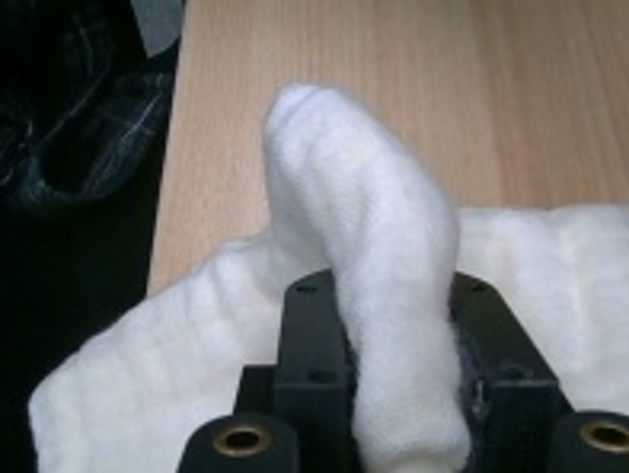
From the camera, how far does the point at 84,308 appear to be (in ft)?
0.726

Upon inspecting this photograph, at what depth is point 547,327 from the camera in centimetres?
10.9

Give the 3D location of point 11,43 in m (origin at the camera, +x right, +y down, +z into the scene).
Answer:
(-0.116, -0.074, 0.273)

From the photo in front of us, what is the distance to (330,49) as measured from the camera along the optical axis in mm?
188

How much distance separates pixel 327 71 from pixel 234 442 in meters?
0.133

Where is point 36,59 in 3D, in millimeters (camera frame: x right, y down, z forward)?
(-109, -69, 278)

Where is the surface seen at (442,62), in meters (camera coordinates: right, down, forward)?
(0.032, -0.044, 0.177)

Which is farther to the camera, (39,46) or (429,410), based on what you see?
(39,46)

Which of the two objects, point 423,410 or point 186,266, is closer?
point 423,410

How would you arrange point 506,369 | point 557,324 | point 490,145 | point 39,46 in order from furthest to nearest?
point 39,46, point 490,145, point 557,324, point 506,369

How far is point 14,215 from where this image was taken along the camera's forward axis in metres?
0.232

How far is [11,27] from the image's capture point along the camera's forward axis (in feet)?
0.891

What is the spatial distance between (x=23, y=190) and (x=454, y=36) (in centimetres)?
14.5

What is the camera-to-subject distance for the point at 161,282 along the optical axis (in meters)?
0.160

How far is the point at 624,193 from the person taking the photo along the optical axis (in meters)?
0.147

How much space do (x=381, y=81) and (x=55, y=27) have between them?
0.532 ft

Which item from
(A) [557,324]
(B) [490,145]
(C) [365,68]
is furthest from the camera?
(C) [365,68]

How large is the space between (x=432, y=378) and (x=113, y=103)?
0.686ft

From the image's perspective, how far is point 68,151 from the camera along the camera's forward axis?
24.6cm

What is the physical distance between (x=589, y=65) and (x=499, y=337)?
111 millimetres

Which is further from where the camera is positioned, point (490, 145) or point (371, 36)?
point (371, 36)

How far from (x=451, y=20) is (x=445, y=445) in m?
0.138

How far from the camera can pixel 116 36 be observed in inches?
11.14
